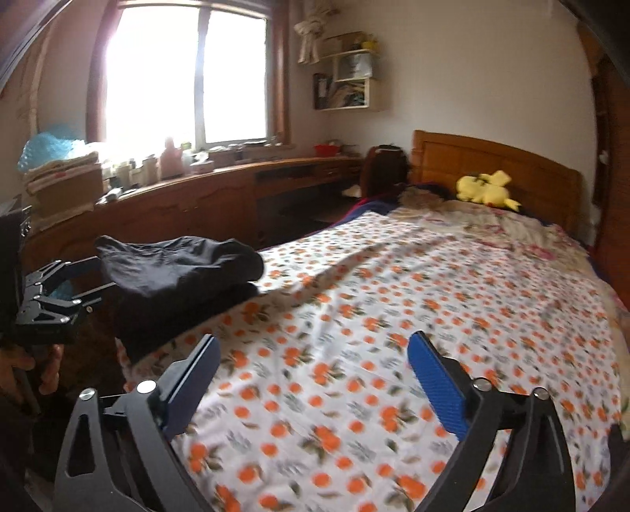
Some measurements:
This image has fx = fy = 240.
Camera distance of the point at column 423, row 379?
about 96 mm

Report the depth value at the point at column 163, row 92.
about 1009 mm

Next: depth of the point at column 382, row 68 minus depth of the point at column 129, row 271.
about 1162 mm

